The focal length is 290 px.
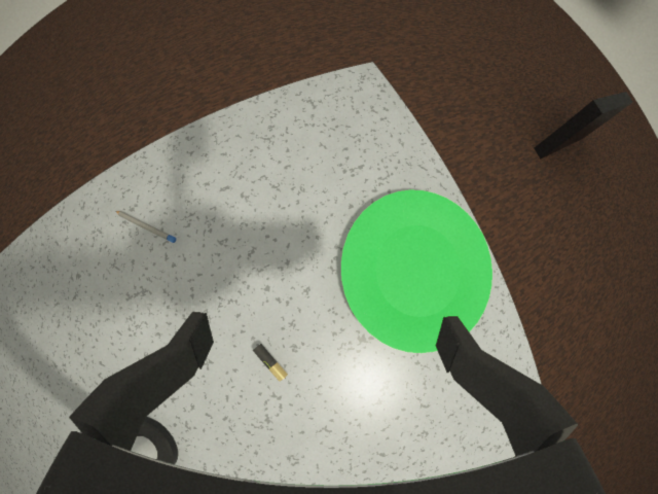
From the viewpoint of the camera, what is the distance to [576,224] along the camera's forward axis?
1299 millimetres

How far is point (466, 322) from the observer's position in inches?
13.53

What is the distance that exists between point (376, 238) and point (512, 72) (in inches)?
81.92

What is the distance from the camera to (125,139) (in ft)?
4.006

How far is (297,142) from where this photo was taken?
0.395 m

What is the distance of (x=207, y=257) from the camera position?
354 millimetres

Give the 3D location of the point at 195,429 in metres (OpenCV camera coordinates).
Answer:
(-0.176, 0.242, 0.306)

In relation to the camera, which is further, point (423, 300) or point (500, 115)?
point (500, 115)

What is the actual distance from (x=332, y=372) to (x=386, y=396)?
77mm

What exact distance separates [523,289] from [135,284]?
4.904 ft

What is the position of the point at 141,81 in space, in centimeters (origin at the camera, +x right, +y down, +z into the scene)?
(-113.0, -99.4, 130.5)

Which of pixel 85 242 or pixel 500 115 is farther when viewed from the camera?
pixel 500 115

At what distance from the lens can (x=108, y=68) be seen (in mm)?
1328

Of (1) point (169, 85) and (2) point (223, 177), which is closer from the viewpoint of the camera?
(2) point (223, 177)

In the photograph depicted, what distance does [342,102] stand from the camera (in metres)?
0.416

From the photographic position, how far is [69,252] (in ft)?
1.109

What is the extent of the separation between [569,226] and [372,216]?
162.9 centimetres
